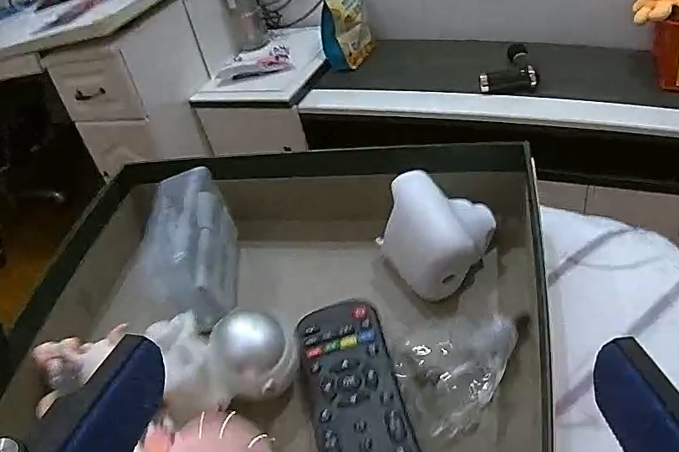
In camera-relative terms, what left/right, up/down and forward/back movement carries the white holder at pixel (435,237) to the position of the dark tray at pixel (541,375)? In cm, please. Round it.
4 cm to the right, 5 cm down, 7 cm back.
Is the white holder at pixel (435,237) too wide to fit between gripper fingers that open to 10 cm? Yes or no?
No.
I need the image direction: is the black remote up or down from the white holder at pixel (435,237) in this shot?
Down.
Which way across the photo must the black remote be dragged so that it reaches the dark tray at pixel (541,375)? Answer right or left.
Right.
